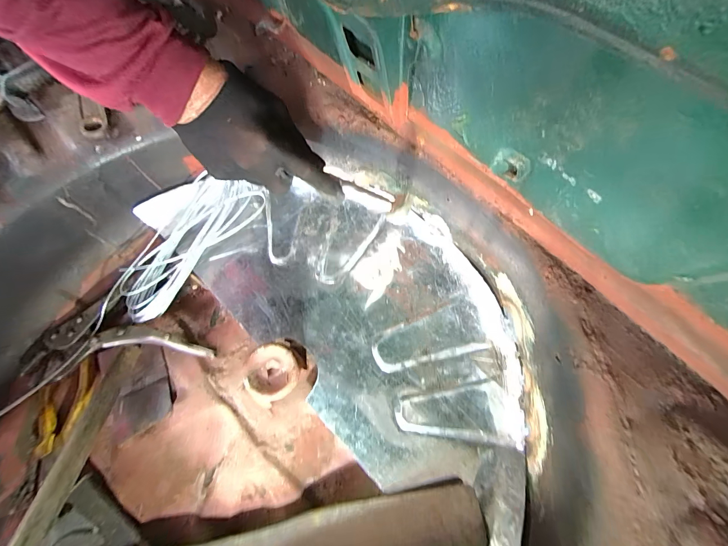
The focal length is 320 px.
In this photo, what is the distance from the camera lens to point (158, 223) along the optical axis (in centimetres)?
42.6

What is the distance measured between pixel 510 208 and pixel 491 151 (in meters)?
0.075

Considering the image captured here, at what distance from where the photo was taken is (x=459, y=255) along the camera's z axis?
1.354 feet

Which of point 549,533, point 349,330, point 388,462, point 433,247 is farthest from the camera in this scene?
point 433,247

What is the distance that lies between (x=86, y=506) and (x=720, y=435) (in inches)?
22.50

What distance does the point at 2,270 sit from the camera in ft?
1.123

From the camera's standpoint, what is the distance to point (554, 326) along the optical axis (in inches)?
11.64

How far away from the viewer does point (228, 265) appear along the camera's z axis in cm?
41.6

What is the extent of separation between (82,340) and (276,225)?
0.265 meters

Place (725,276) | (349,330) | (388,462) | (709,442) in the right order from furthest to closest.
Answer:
(349,330), (388,462), (709,442), (725,276)

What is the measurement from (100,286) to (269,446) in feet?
1.031

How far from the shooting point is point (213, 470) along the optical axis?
1.132 ft

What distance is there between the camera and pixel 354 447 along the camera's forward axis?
0.336 metres

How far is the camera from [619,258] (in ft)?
0.730

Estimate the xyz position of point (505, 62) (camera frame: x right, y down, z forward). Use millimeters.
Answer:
(84, -125, 191)

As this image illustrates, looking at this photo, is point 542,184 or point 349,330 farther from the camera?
point 349,330

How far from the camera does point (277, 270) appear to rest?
0.416 m

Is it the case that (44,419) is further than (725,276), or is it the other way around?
(44,419)

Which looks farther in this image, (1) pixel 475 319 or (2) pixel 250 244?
(2) pixel 250 244

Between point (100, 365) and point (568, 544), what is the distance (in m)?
0.507

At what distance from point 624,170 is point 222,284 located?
401 mm

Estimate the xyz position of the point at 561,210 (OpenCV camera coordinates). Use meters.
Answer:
(0.143, -0.045, 0.234)

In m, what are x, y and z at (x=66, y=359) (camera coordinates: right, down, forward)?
(-0.345, 0.100, 0.373)
